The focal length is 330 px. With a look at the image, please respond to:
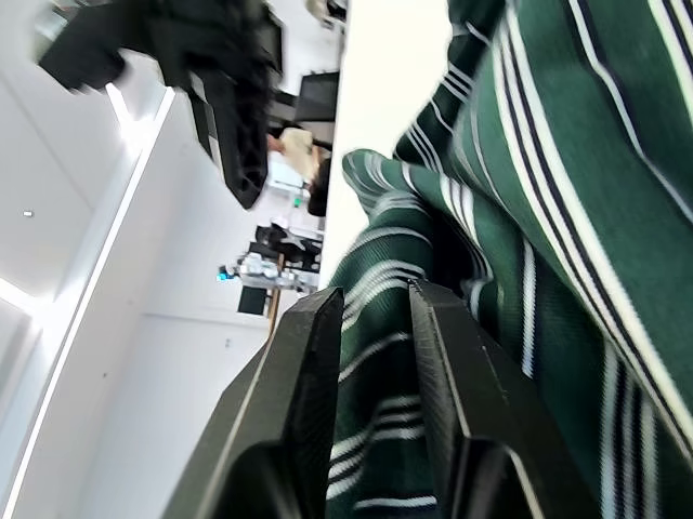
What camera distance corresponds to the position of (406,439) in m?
0.085

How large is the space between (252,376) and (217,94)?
181mm

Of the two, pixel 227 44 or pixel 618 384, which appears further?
pixel 227 44

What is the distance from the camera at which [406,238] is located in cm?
11.2

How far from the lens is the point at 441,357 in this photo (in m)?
0.063

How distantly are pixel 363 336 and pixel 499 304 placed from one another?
0.041 meters

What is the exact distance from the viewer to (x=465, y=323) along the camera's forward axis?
69 millimetres

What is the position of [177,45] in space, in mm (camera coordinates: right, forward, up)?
(-95, 171, 122)

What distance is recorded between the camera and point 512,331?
0.282 feet

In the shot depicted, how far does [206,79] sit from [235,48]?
23 millimetres

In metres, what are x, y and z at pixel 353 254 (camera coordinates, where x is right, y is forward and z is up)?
(-0.001, 0.117, 0.008)

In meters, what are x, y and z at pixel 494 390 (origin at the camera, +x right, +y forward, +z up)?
(0.024, 0.058, -0.020)

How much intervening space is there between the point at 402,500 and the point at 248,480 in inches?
1.82

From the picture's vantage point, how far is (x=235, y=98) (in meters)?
0.188

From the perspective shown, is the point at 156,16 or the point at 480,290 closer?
the point at 480,290

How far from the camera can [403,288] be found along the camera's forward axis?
0.329 ft

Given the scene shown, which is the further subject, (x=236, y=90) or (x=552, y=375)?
(x=236, y=90)

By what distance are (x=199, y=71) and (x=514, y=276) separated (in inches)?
7.51

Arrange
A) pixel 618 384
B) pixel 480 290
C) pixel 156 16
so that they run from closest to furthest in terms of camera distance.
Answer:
1. pixel 618 384
2. pixel 480 290
3. pixel 156 16

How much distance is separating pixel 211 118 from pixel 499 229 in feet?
0.568

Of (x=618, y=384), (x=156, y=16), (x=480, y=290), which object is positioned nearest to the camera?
(x=618, y=384)

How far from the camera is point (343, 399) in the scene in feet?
0.311

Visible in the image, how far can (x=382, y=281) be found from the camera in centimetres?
10.5
